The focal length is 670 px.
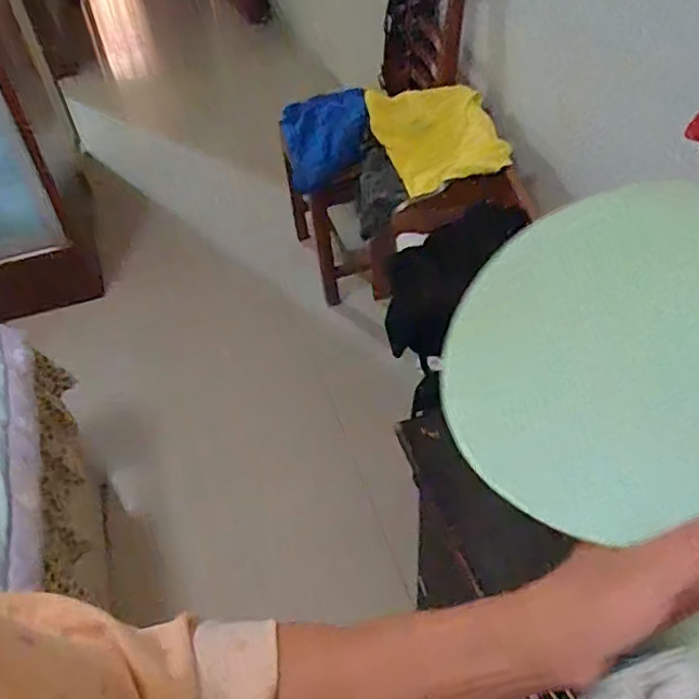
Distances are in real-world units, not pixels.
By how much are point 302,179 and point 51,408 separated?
952 mm

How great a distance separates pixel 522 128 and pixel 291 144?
615 millimetres

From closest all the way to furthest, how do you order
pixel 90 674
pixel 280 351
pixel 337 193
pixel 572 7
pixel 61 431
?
pixel 90 674 → pixel 61 431 → pixel 572 7 → pixel 337 193 → pixel 280 351

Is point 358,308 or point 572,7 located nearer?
point 572,7

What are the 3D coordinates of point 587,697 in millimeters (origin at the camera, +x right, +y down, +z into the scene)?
(104, 152, 292)

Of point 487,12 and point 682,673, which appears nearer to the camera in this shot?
point 682,673

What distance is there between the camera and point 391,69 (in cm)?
209.2

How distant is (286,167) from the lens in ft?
6.313

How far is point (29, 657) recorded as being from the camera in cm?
25.4

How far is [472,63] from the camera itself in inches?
65.46

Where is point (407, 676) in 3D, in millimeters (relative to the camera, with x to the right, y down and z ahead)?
(27, 150, 307)

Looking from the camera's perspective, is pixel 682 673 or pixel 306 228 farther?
pixel 306 228

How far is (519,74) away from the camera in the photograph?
1.620 meters

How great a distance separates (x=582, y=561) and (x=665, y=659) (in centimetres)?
5.0

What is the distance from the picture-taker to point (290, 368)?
2.090m

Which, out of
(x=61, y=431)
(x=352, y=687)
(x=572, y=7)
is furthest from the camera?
(x=572, y=7)

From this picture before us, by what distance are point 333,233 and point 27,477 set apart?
3.784 feet

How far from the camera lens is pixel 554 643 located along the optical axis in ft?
0.968

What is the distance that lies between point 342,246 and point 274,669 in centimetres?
171.5

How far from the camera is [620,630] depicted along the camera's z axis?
288 mm

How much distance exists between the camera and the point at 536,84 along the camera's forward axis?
5.366 feet

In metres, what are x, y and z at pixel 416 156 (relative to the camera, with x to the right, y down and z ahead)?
(0.149, -0.434, 1.499)

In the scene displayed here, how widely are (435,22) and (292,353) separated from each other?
1.005 m
